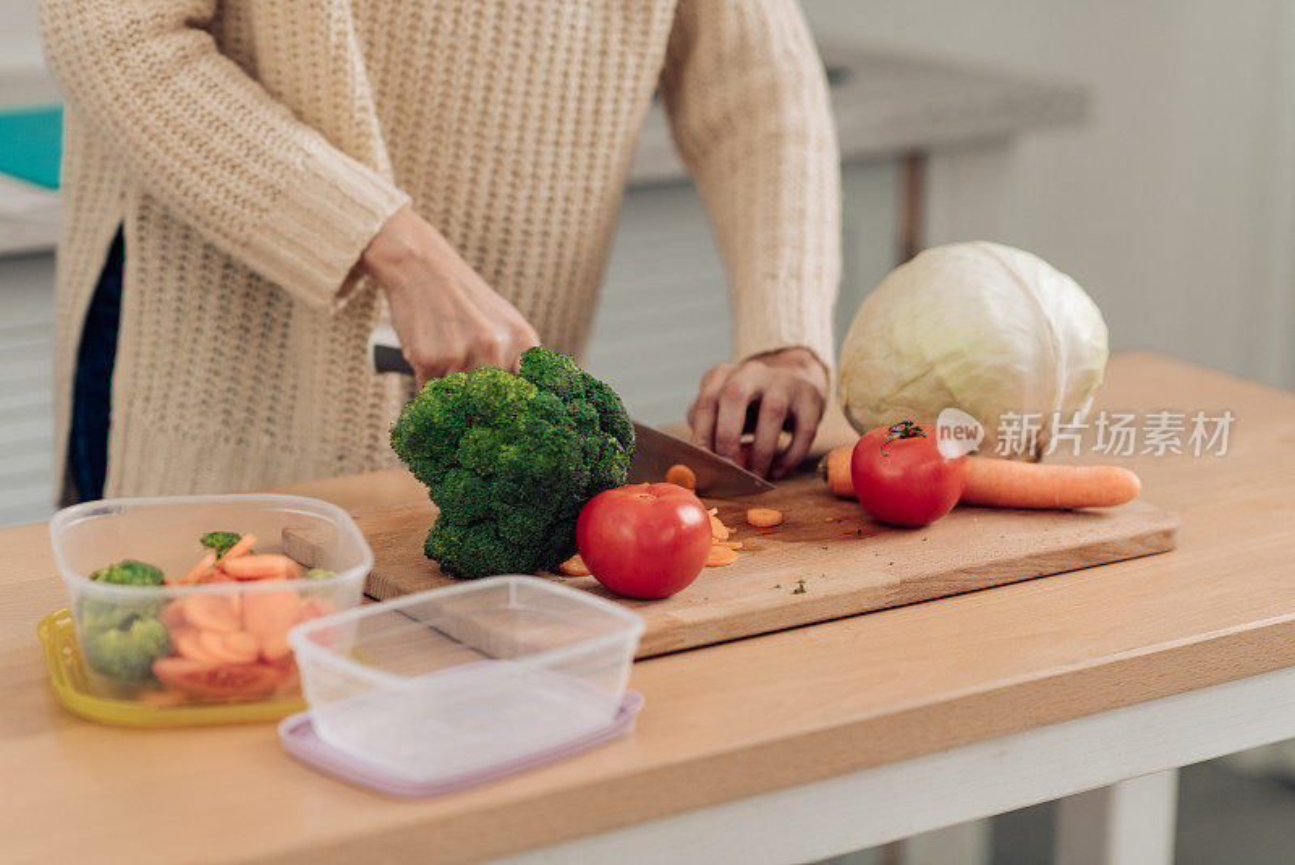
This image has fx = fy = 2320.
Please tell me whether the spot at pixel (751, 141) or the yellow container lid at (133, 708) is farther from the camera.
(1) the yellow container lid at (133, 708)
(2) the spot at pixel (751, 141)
2
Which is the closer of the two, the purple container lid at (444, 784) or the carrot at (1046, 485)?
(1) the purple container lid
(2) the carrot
1
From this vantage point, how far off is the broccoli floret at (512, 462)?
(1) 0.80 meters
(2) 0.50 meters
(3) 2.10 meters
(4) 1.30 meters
4
